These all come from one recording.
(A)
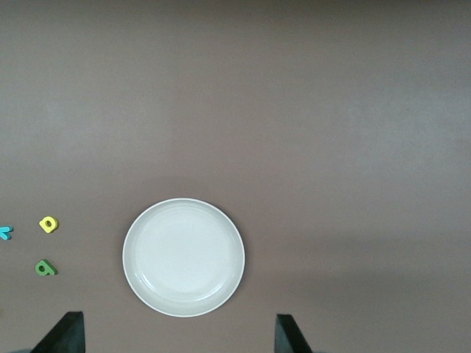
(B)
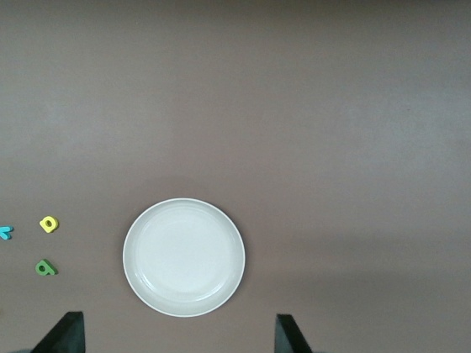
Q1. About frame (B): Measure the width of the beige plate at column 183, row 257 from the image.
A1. About 19.9 centimetres.

